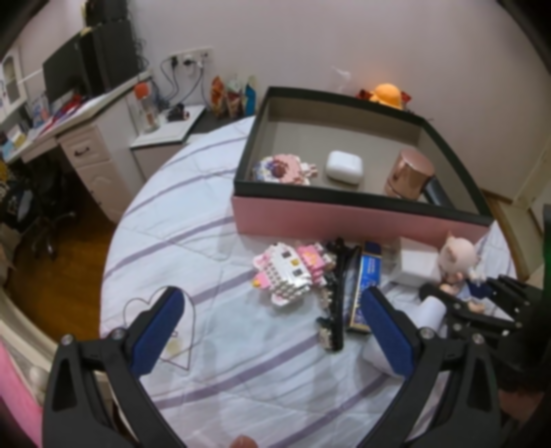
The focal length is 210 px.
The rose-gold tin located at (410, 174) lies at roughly 7.1 in from the camera.
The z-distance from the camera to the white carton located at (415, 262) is 6.0 in.
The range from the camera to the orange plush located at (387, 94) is 30.1 in.
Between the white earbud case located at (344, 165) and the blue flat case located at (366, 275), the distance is 4.9 in.
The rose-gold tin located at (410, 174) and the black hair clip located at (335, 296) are 5.8 in apart.
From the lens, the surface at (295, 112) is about 12.1 in away.
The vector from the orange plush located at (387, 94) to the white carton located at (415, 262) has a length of 39.7 in.
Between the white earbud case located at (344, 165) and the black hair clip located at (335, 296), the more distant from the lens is the white earbud case.
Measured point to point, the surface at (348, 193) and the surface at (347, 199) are 0.2 in apart.
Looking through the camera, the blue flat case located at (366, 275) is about 6.0 in away.
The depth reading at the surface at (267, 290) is 6.2 in.
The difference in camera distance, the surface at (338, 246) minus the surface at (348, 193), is 1.1 in.
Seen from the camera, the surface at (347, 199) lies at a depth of 5.8 in.
